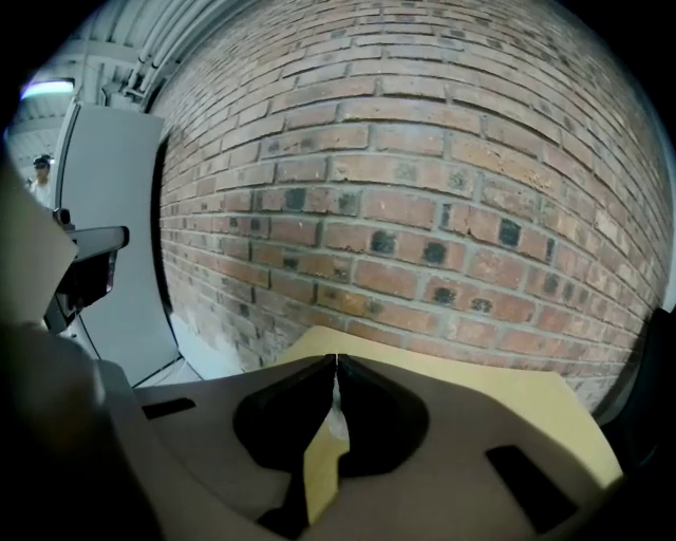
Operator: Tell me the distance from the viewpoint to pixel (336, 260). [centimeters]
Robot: about 28.6 centimeters
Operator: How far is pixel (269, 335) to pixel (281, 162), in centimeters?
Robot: about 42.2 centimeters
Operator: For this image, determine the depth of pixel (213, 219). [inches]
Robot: about 15.2 inches
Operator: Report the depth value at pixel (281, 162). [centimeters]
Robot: about 27.6 centimeters
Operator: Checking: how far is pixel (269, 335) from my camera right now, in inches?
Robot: about 15.9 inches
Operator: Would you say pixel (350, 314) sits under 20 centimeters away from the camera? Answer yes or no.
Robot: no
